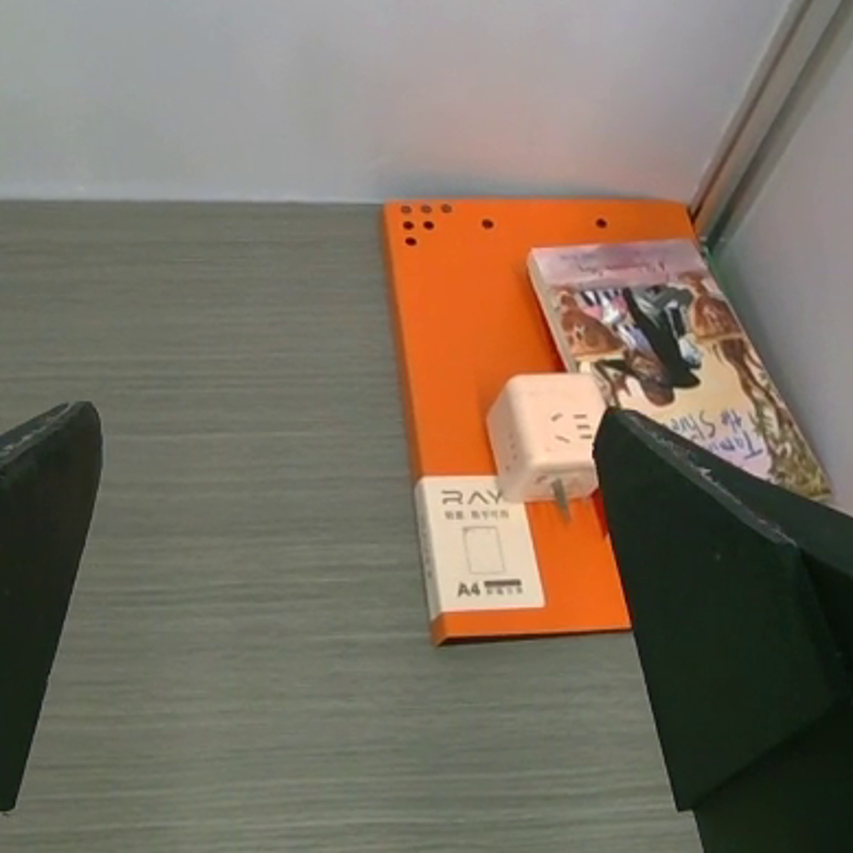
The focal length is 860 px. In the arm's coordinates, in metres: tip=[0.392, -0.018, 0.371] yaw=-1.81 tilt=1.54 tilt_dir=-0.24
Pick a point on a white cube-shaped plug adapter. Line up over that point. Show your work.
White cube-shaped plug adapter: pixel (544, 415)
Spot straight below the gripper: (330, 794)
Gap right in the image: about 0.113 m
Gap up in the image: about 0.178 m
Image right, in the arm's axes = (cos(yaw), sin(yaw)) = (cos(-1.81), sin(-1.81)) = (-0.237, -0.972)
Image up, in the arm's axes = (-sin(yaw), cos(yaw)) = (0.972, -0.237)
Move = gap right * image right + gap up * image up = 0.113 * (-0.237, -0.972) + 0.178 * (0.972, -0.237) = (0.146, -0.152) m
Target = tip + move = (0.392, -0.018) + (0.146, -0.152) = (0.538, -0.170) m
Length of the move = sqrt(0.146^2 + (-0.152)^2) = 0.211 m
Lined up already (within 0.02 m)? 0.211 >= 0.02, so no
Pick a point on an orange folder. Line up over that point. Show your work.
Orange folder: pixel (472, 332)
Spot straight below the gripper: (330, 794)
Gap right in the image: about 0.086 m
Gap up in the image: about 0.272 m
Image right, in the arm's axes = (cos(yaw), sin(yaw)) = (cos(-1.81), sin(-1.81)) = (-0.237, -0.972)
Image up, in the arm's axes = (-sin(yaw), cos(yaw)) = (0.972, -0.237)
Move = gap right * image right + gap up * image up = 0.086 * (-0.237, -0.972) + 0.272 * (0.972, -0.237) = (0.244, -0.148) m
Target = tip + move = (0.392, -0.018) + (0.244, -0.148) = (0.636, -0.166) m
Length of the move = sqrt(0.244^2 + (-0.148)^2) = 0.285 m
Lined up already (within 0.02 m)? 0.285 >= 0.02, so no
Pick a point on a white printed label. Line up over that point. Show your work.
White printed label: pixel (476, 540)
Spot straight below the gripper: (330, 794)
Gap right in the image: about 0.079 m
Gap up in the image: about 0.127 m
Image right, in the arm's axes = (cos(yaw), sin(yaw)) = (cos(-1.81), sin(-1.81)) = (-0.237, -0.972)
Image up, in the arm's axes = (-sin(yaw), cos(yaw)) = (0.972, -0.237)
Move = gap right * image right + gap up * image up = 0.079 * (-0.237, -0.972) + 0.127 * (0.972, -0.237) = (0.105, -0.107) m
Target = tip + move = (0.392, -0.018) + (0.105, -0.107) = (0.497, -0.125) m
Length of the move = sqrt(0.105^2 + (-0.107)^2) = 0.150 m
Lined up already (within 0.02 m)? 0.150 >= 0.02, so no
